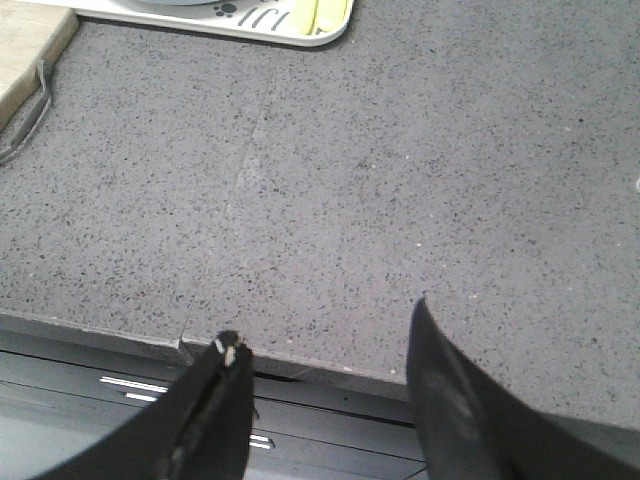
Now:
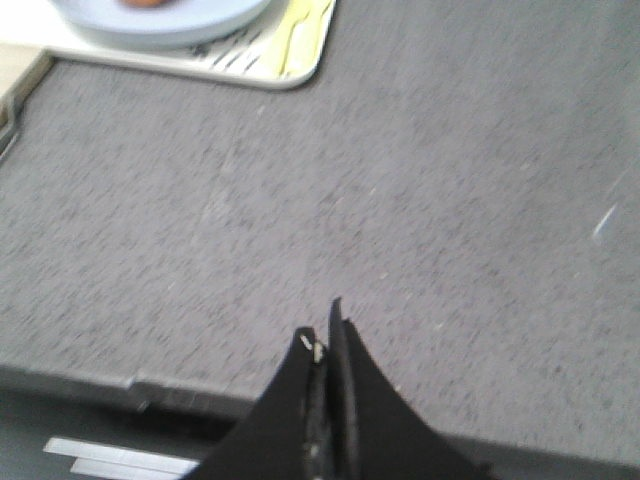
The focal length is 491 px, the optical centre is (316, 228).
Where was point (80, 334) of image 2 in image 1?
[125, 300]
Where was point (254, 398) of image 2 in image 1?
[294, 361]
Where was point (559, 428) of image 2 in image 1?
[592, 398]
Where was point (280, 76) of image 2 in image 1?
[310, 32]
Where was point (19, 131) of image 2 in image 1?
[52, 96]
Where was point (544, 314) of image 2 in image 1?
[582, 284]
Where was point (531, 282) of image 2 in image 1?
[569, 251]
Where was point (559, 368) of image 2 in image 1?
[595, 339]
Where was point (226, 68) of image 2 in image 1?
[254, 25]
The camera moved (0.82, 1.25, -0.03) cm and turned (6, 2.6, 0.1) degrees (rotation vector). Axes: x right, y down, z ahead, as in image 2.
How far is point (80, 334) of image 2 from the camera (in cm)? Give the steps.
Same point in image 1: (125, 300)
Lens distortion: small
Without the rotation = (125, 300) rotated by (-6, -2.6, -0.1) degrees = (95, 356)
Parallax in y = 356 - 334 = 22 px
Pixels from centre = 356 - 228 = 128 px
Depth = (focal length * move down - pixels from centre * move ahead) / parallax = (491 * 1.25 - 128 * (-0.03)) / 22 = (613.75 - (-3.84)) / 22 = 617.59 / 22 = 28.1 cm
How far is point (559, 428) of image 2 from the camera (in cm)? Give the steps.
Same point in image 1: (592, 398)
Lens distortion: small
Without the rotation = (592, 398) rotated by (-6, -2.6, -0.1) degrees = (575, 452)
Parallax in y = 452 - 428 = 24 px
Pixels from centre = 452 - 228 = 224 px
Depth = (focal length * move down - pixels from centre * move ahead) / parallax = (491 * 1.25 - 224 * (-0.03)) / 24 = (613.75 - (-6.72)) / 24 = 620.47 / 24 = 25.9 cm
